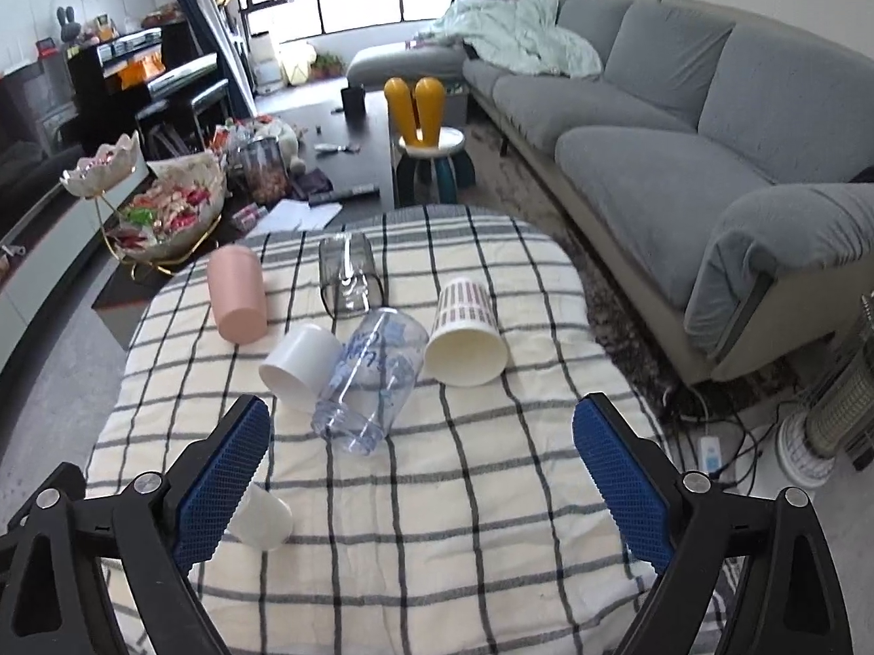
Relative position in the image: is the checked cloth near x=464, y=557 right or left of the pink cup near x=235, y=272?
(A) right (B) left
A
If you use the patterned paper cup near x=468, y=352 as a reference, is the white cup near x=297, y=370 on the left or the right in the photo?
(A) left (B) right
A
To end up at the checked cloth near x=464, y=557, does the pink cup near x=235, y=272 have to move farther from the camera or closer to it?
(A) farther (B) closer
B
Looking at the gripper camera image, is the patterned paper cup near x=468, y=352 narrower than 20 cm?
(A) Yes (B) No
A
